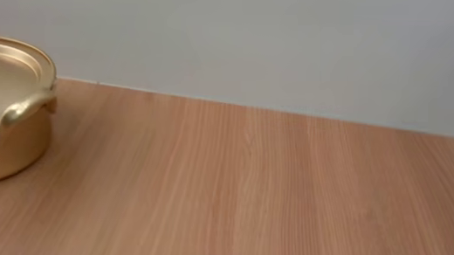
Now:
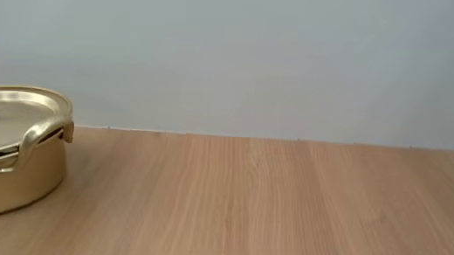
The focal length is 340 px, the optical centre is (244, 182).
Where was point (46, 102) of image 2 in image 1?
[27, 60]
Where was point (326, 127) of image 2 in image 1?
[327, 103]
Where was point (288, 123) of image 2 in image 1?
[288, 95]
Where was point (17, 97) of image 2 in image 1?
out of view
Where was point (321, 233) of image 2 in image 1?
[306, 228]
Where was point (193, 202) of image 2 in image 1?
[181, 182]
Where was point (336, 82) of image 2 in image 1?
[344, 57]
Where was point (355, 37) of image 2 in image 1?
[372, 10]
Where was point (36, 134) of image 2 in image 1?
[16, 113]
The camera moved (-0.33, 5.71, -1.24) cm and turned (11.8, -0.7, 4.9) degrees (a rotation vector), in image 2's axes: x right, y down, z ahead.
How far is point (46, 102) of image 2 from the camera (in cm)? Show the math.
Match in image 1: (27, 60)
Lens distortion: small
With the camera's turn undone = (27, 60) rotated by (-11.8, 0.7, -4.9) degrees = (36, 153)
Disparity in y = 153 - 102 = 51 px
Pixels from centre = 153 - 182 = -29 px
Depth = (focal length * move down - pixels from centre * move ahead) / disparity = (340 * 5.71 - (-29) * (-1.24)) / 51 = (1941.4 - 35.96) / 51 = 1905.44 / 51 = 37.4 cm
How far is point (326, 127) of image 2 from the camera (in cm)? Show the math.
Match in image 1: (327, 103)
Lens distortion: small
With the camera's turn undone = (327, 103) rotated by (-11.8, 0.7, -4.9) degrees = (325, 167)
Disparity in y = 167 - 127 = 40 px
Pixels from centre = 167 - 182 = -15 px
Depth = (focal length * move down - pixels from centre * move ahead) / disparity = (340 * 5.71 - (-15) * (-1.24)) / 40 = (1941.4 - 18.6) / 40 = 1922.8 / 40 = 48.1 cm
